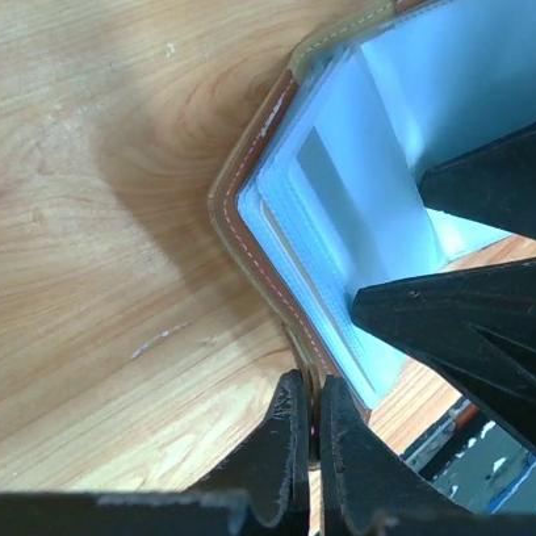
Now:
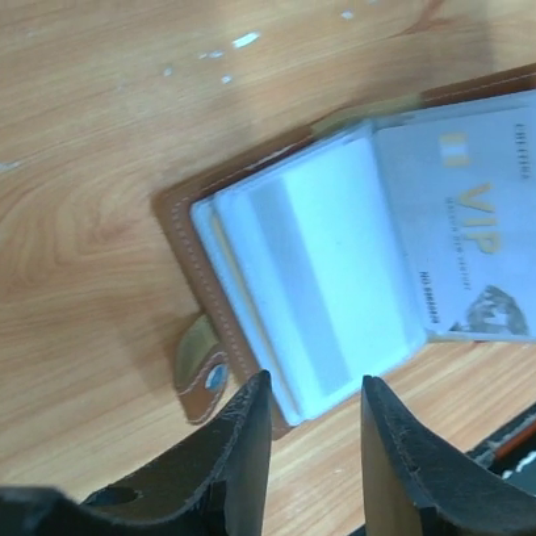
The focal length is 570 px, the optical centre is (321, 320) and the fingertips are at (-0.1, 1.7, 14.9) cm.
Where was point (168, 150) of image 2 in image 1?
[58, 82]
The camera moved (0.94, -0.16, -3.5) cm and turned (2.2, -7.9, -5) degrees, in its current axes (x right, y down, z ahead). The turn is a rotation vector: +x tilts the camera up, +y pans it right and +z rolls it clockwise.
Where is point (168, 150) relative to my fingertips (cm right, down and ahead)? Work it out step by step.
Same point in image 1: (58, 82)
Lens distortion: small
Without the rotation = (58, 82) rotated by (-2.2, 7.9, 5) degrees = (170, 101)
Disparity in y = 101 - 150 = -49 px
Pixels from centre = 101 - 320 = -219 px
Depth = (focal length * move down - pixels from centre * move ahead) / disparity = (570 * (-0.16) - (-219) * (-3.5)) / (-49) = (-91.2 - 766.5) / (-49) = -857.7 / (-49) = 17.5 cm
Right of the camera = (x - centre x) * depth / focal length = (168 - 321) * 17.5 / 570 = -4.7 cm
Down from the camera = (y - centre y) * depth / focal length = (150 - 320) * 17.5 / 570 = -5.2 cm
From the fingertips = (right, down, depth) - fingertips = (-4.7, -5.2, 17.5) - (-0.1, 1.7, 14.9) = (-4.6, -6.9, 2.6) cm
Between the fingers? no
